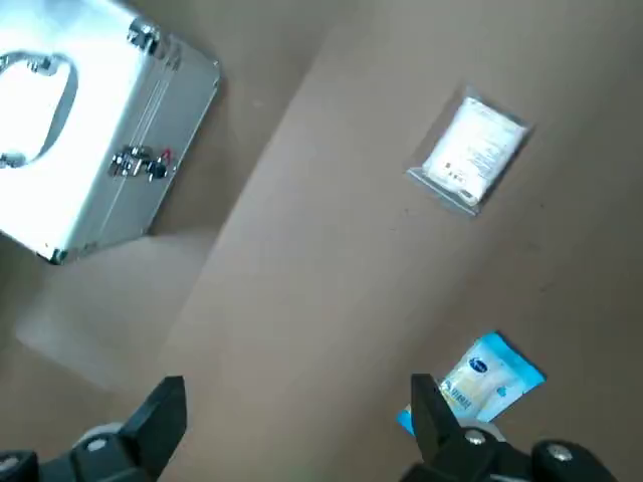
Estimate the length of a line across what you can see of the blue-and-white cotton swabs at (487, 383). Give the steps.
Physical size ≈ 8.9 cm
Opposite edges: (462, 358), (509, 405)
Apparent size = √((509 - 462)² + (405 - 358)²) = 66 px
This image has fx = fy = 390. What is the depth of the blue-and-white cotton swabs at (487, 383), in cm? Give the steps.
Distance from the camera = focal length · physical size / apparent size = 390 · 8.9 / 66 = 52.6 cm
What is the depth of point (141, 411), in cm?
11.3
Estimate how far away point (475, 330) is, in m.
0.490
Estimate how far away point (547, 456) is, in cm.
8.9
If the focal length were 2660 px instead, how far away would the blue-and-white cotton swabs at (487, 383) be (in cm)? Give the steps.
Distance from the camera = focal length · physical size / apparent size = 2660 · 8.9 / 66 = 358.7 cm
